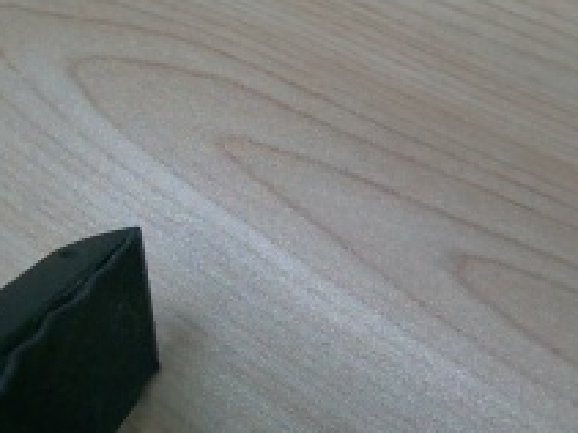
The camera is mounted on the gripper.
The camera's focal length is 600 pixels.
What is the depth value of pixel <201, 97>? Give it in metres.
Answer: Roughly 0.12 metres.
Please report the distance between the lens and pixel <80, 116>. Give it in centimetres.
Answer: I'd say 13 centimetres.
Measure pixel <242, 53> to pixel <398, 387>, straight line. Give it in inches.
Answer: My estimate is 3 inches.
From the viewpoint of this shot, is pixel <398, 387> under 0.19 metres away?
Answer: Yes
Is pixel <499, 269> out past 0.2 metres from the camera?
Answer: No
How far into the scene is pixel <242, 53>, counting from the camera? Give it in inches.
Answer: The camera is 5 inches from pixel <242, 53>.
